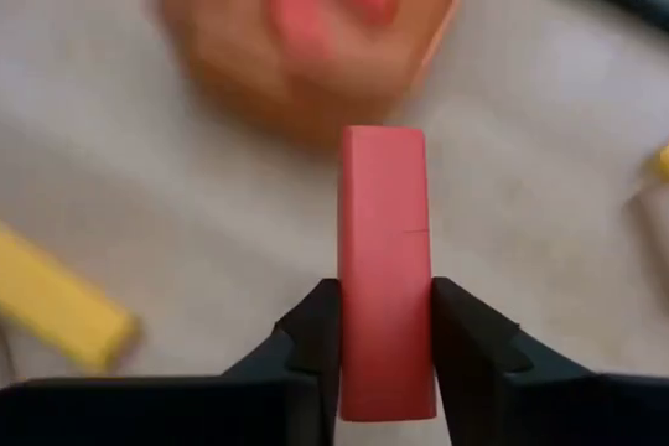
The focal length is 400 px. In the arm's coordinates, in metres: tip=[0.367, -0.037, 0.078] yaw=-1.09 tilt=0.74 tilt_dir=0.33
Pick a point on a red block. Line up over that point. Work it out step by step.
Red block: pixel (384, 248)
Going straight down, the gripper lands at: (385, 293)
Gap right in the image ≈ -0.003 m
Gap up in the image ≈ 0.007 m
Image right, in the arm's axes = (cos(yaw), sin(yaw)) = (cos(-1.09), sin(-1.09)) = (0.462, -0.887)
Image up, in the arm's axes = (-sin(yaw), cos(yaw)) = (0.887, 0.462)
Move = gap right × image right + gap up × image up = -0.003 × (0.462, -0.887) + 0.007 × (0.887, 0.462) = (0.005, 0.006) m
Target = tip + move = (0.367, -0.037) + (0.005, 0.006) = (0.372, -0.031) m
Distance to move = √(0.005² + 0.006²) = 0.008 m
Lined up before the move (within 0.02 m)? 0.008 < 0.02, so yes
